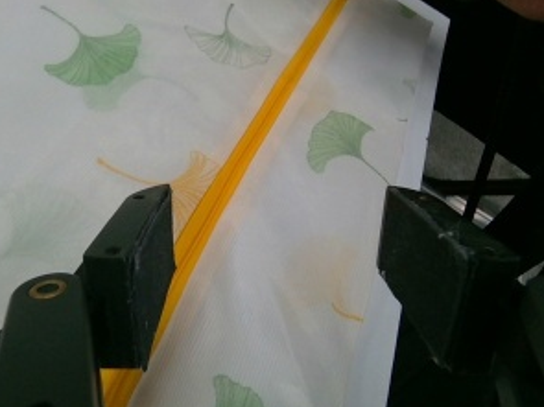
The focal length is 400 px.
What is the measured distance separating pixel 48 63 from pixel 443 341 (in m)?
0.202

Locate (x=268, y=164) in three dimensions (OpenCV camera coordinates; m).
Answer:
(-0.002, -0.020, 0.210)

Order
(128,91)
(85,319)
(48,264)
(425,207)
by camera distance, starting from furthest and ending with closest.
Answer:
1. (128,91)
2. (48,264)
3. (425,207)
4. (85,319)

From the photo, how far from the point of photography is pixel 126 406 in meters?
0.128

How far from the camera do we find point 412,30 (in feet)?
1.166

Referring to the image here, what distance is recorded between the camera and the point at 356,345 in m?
0.179

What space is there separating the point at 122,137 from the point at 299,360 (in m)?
0.126

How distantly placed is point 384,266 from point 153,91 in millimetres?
152

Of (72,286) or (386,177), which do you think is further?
(386,177)

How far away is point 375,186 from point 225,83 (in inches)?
4.10

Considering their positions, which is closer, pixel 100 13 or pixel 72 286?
pixel 72 286

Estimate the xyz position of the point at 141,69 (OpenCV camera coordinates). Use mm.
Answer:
(-70, -72, 209)

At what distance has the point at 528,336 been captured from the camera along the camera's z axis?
0.221ft

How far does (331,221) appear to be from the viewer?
8.21 inches

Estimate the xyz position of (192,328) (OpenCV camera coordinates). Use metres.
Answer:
(-0.031, 0.048, 0.151)

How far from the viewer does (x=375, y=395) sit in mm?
171

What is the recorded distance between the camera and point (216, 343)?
15.2 centimetres

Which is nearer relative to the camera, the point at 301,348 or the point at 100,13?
the point at 301,348

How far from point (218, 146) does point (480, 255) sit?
0.148 m

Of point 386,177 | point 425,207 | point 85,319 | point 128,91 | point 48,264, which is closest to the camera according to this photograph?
point 85,319

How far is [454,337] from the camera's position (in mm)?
79

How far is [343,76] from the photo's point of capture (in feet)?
0.917

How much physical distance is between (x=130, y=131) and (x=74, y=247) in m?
0.064
